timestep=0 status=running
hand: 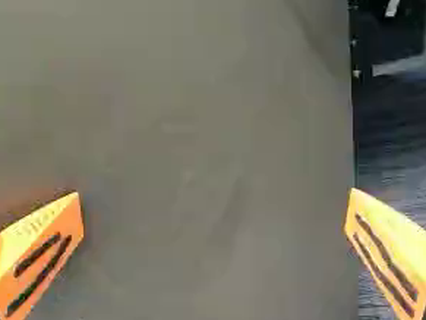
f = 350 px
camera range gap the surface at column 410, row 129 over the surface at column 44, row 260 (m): 1.31
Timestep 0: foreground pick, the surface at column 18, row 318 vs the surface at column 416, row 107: surface at column 18, row 318
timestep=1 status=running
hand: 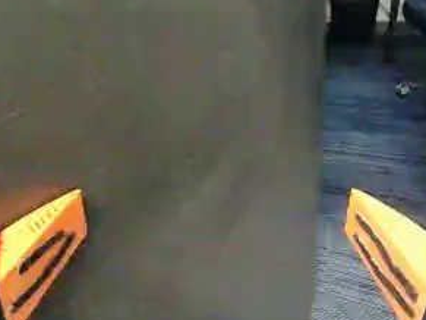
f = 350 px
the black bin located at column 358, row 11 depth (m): 2.47
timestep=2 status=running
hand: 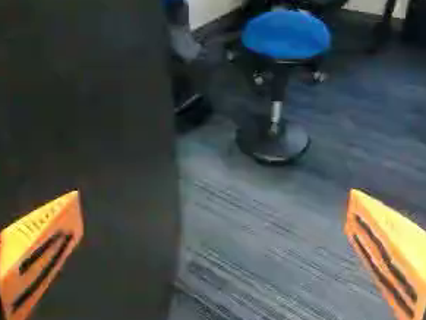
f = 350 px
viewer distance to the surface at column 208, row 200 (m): 1.37
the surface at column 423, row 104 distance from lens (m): 1.87
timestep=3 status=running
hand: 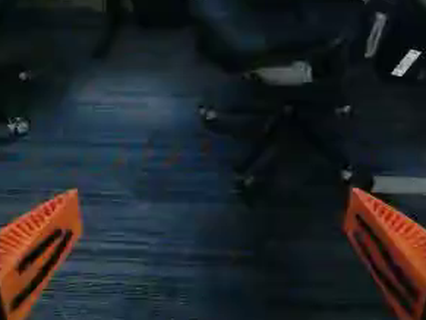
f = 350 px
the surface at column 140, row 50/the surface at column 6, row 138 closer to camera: surface at column 6, row 138
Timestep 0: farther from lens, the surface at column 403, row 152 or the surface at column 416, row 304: surface at column 403, row 152
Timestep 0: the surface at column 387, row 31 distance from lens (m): 2.16
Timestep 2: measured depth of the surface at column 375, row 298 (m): 1.09
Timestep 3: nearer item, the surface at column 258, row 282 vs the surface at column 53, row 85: surface at column 258, row 282
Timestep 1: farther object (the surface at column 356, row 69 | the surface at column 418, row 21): surface at column 356, row 69
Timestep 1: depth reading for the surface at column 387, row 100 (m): 1.92
